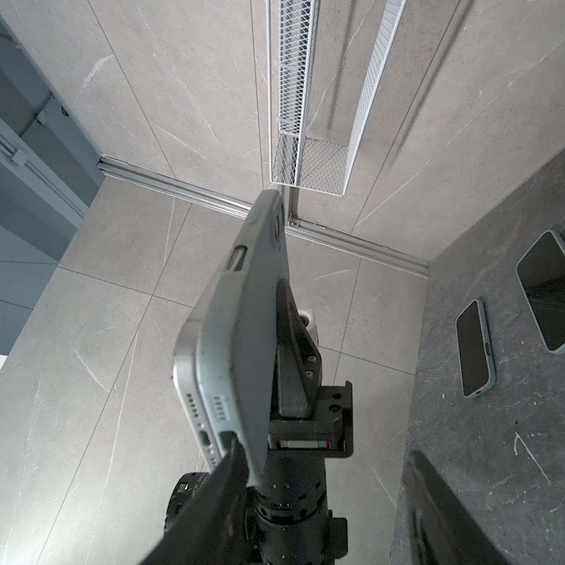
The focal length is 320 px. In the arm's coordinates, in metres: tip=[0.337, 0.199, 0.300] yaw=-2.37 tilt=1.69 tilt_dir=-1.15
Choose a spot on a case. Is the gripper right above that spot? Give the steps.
Case: pixel (244, 293)
Where the gripper would land: (321, 464)
Error right in the image: about 0.034 m (measured parallel to the ground, though from here the point appears left of the landing spot)
Error up in the image: about 0.025 m
Image right, in the arm's axes = (cos(yaw), sin(yaw)) = (cos(-2.37), sin(-2.37)) = (-0.717, -0.697)
Image up, in the arm's axes = (-sin(yaw), cos(yaw)) = (0.697, -0.717)
Move = error right * image right + error up * image up = 0.034 * (-0.717, -0.697) + 0.025 * (0.697, -0.717) = (-0.007, -0.042) m
Goal = tip + move = (0.337, 0.199) + (-0.007, -0.042) = (0.330, 0.157) m
Length of the move = sqrt((-0.007)^2 + (-0.042)^2) = 0.043 m
Lined up (within 0.02 m)? 0.043 >= 0.02, so no
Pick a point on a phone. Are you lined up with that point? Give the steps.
Phone: pixel (185, 372)
Where the gripper would land: (321, 464)
Error right in the image: about 0.013 m (measured parallel to the ground, though from here the point appears left of the landing spot)
Error up in the image: about 0.000 m
Image right, in the arm's axes = (cos(yaw), sin(yaw)) = (cos(-2.37), sin(-2.37)) = (-0.717, -0.697)
Image up, in the arm's axes = (-sin(yaw), cos(yaw)) = (0.697, -0.717)
Move = error right * image right + error up * image up = 0.013 * (-0.717, -0.697) + 0.000 * (0.697, -0.717) = (-0.009, -0.009) m
Goal = tip + move = (0.337, 0.199) + (-0.009, -0.009) = (0.328, 0.190) m
Length of the move = sqrt((-0.009)^2 + (-0.009)^2) = 0.013 m
Lined up (within 0.02 m)? 0.013 < 0.02, so yes
